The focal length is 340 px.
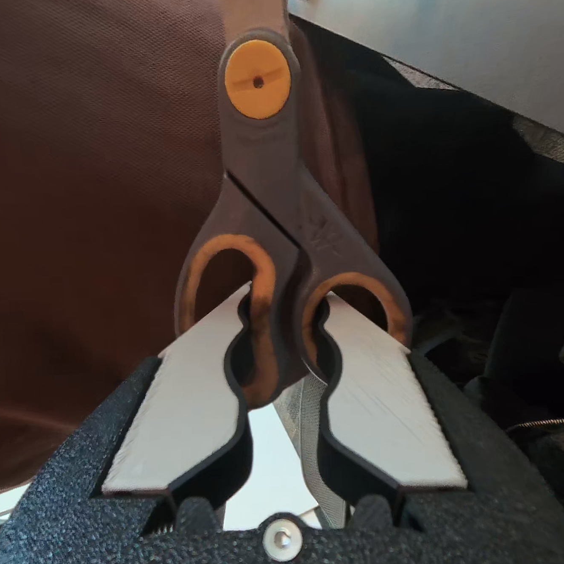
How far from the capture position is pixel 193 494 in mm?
60

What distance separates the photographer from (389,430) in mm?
70

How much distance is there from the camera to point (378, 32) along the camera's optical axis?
0.13 meters

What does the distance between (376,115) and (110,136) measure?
0.23m

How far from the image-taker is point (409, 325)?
0.12m

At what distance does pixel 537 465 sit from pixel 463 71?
0.35 m

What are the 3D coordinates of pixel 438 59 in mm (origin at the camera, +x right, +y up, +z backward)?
(48, 66, -113)

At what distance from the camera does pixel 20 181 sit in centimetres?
12.8

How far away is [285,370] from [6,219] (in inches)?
4.59

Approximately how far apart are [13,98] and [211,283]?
86 mm

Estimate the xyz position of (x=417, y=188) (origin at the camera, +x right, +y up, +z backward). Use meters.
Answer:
(0.126, 0.082, -0.329)

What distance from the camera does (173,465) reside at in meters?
0.06

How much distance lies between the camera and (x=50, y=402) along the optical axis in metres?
0.15

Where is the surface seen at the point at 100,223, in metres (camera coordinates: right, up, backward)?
(-0.073, 0.022, -0.142)

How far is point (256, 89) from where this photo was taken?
95 mm

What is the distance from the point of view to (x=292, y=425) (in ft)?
5.85
